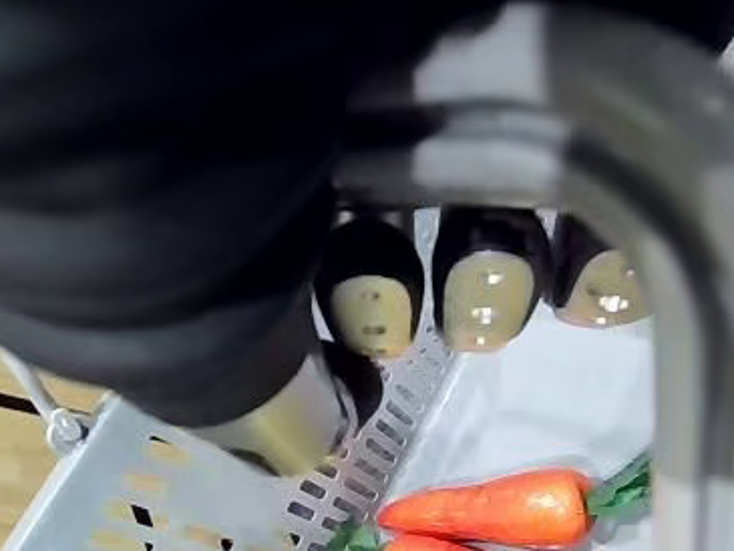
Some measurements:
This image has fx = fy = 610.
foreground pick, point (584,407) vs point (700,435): Point (700,435).
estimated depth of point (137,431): 25.3 cm.
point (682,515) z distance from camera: 7.0 cm.
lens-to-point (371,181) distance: 6.9 cm.
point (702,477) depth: 6.6 cm.
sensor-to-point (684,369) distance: 6.3 cm.
